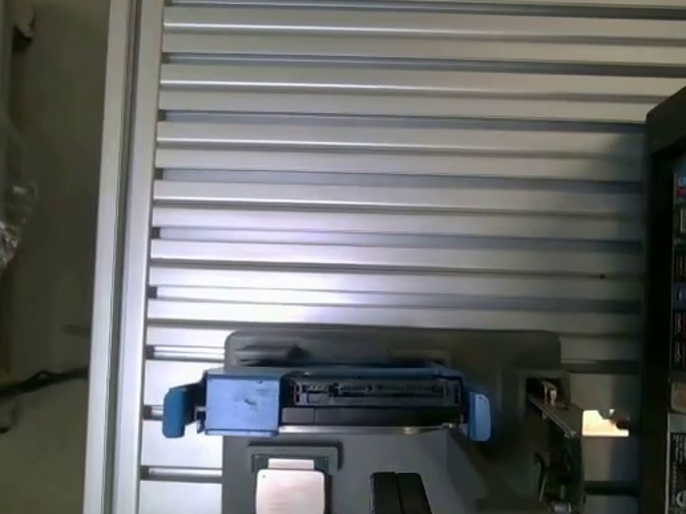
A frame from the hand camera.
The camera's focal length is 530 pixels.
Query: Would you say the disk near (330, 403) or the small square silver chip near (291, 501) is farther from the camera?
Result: The small square silver chip, it's more distant.
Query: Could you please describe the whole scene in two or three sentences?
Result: A dark grey holder sits on a slatted, silvery metal surface, with a blue-framed component and a small square silver piece placed in it. A circuit board stands upright towards the right, and part of a black case shows at the right edge. Some clear crumpled plastic is visible at the far left.
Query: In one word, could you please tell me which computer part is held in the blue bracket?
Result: Drive
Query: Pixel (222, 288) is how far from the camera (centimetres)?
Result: It's 34.4 cm away.
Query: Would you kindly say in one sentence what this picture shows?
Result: It shows several computer parts in a dark grey holder on a ridged metal work surface.
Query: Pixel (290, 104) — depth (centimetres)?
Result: Somewhere near 34.9 cm.
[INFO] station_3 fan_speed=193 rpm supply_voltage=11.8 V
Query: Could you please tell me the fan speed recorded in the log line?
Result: 193 rpm
